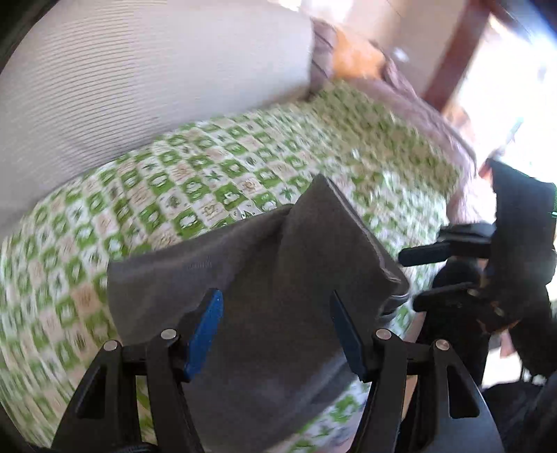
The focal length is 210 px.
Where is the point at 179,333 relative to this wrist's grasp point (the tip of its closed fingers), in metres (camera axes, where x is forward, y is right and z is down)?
(-0.057, -0.039, 0.005)

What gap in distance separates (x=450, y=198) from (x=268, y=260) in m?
0.63

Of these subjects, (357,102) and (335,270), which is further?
(357,102)

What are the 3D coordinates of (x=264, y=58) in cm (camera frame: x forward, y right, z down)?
(45.5, -3.3, -50.0)

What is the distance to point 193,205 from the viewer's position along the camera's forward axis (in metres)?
0.30

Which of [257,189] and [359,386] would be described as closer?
[359,386]

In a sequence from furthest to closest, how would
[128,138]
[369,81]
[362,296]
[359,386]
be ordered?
[369,81] → [128,138] → [359,386] → [362,296]

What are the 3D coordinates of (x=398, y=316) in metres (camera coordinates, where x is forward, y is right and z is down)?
(0.258, 0.177, 0.117)

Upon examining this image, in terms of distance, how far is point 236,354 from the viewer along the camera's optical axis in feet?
0.57

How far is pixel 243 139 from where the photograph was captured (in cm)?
40.4

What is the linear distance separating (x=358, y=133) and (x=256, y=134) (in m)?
0.33

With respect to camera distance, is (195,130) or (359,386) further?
(195,130)

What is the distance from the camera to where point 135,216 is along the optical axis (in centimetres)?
27.2

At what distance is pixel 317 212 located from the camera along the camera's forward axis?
206 millimetres

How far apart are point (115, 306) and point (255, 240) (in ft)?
0.55

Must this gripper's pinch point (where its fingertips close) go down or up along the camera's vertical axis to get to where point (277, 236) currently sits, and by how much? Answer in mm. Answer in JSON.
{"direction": "up", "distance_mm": 33}

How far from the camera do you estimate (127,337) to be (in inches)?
5.99

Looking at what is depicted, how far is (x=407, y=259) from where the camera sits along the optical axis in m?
0.16

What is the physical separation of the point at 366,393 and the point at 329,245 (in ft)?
0.66

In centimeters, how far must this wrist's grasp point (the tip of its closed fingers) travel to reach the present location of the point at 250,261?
8.8

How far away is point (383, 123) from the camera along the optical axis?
0.55m

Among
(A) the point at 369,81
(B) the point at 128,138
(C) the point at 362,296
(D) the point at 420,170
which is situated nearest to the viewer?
(C) the point at 362,296

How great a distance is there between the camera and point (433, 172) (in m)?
0.49

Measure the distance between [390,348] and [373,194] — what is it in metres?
0.39

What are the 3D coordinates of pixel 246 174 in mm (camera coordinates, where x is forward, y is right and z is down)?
(349, -50, -102)

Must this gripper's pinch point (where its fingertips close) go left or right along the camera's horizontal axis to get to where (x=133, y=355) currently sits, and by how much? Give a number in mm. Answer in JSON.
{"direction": "left", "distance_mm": 56}

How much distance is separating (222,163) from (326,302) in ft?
0.93
